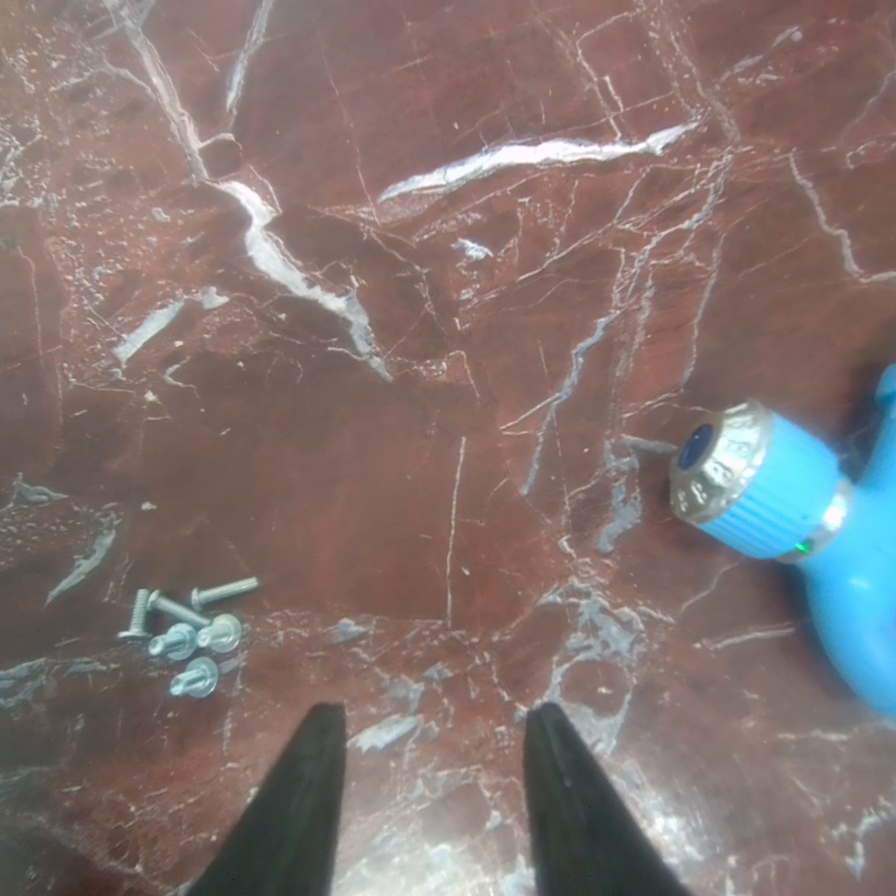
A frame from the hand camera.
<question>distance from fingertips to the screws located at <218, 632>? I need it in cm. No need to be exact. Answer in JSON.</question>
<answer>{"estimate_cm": 11}</answer>
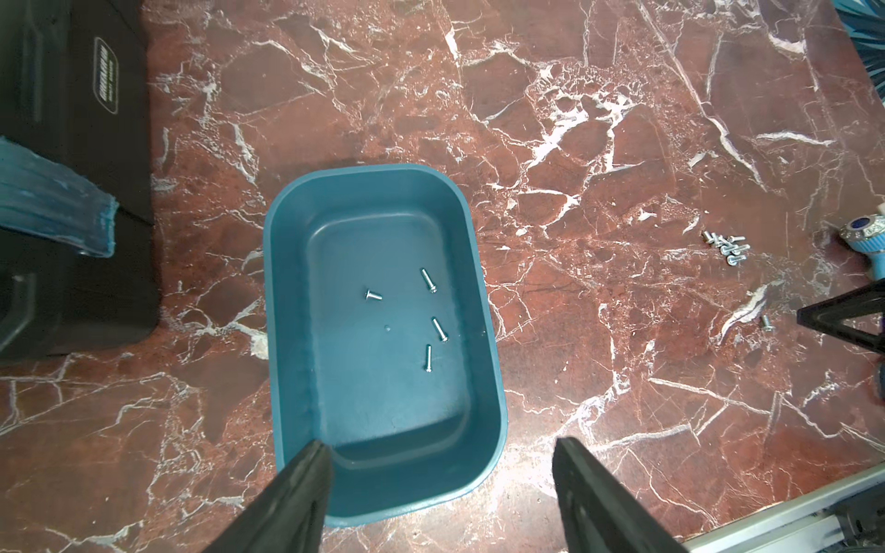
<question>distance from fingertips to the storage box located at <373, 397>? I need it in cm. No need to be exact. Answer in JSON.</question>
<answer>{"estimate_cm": 20}</answer>
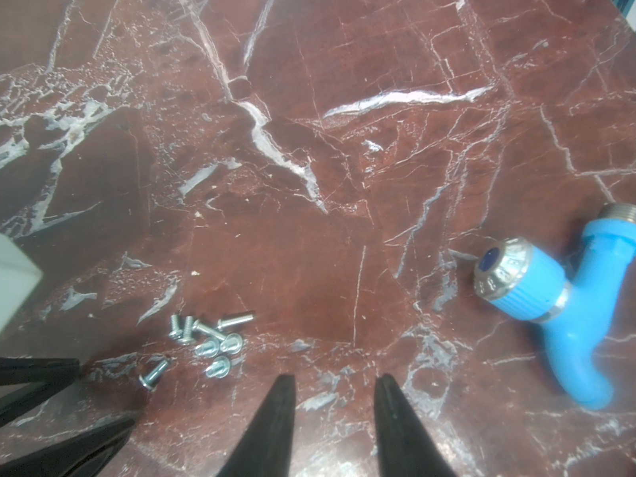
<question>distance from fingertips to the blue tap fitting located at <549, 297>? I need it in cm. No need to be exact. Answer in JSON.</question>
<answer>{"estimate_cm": 12}</answer>
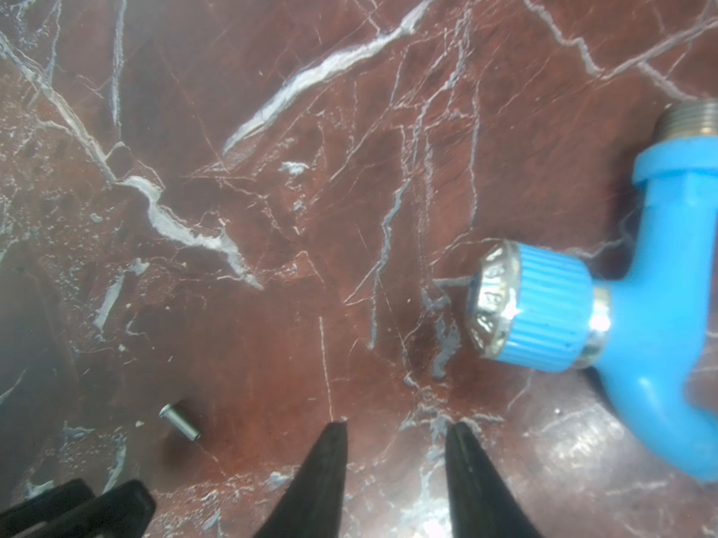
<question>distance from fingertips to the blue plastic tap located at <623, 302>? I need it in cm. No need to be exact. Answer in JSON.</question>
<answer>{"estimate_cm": 8}</answer>
